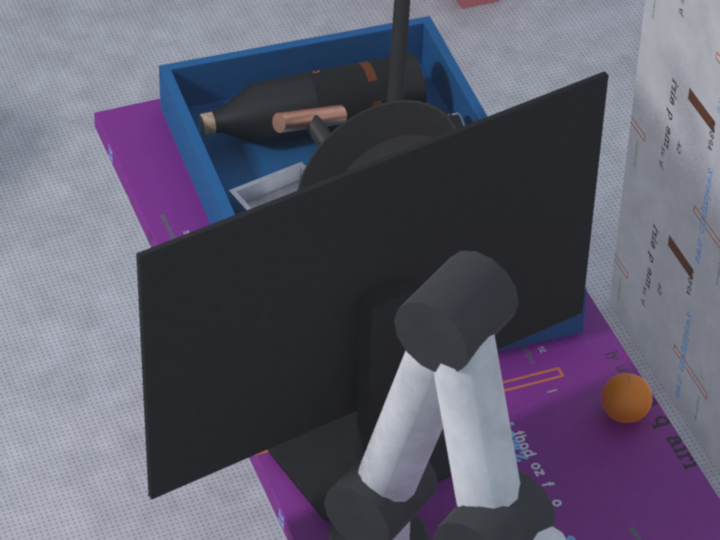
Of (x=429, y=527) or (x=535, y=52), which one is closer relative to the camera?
(x=429, y=527)

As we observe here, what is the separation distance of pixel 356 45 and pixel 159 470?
0.928m

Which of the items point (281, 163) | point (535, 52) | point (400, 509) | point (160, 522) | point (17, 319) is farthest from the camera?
point (535, 52)

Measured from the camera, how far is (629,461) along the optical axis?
3.144 meters

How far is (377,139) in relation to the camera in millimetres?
3403

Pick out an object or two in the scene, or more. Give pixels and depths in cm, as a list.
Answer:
- monitor (334, 282): 290.5 cm

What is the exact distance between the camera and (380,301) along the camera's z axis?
2.935 m

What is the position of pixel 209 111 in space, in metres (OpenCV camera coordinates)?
(-0.212, -0.223, 3.621)

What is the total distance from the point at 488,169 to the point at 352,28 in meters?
1.939

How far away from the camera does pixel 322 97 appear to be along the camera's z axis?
3527mm

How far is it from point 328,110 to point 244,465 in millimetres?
757

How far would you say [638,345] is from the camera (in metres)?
4.214

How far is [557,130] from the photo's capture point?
116.63 inches

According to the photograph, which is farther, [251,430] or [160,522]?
[160,522]

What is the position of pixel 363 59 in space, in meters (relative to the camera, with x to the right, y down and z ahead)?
(0.005, -0.300, 3.673)

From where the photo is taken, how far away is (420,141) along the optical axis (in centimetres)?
337.1

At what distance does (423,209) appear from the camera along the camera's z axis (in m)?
2.915

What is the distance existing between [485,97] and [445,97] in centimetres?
106.4
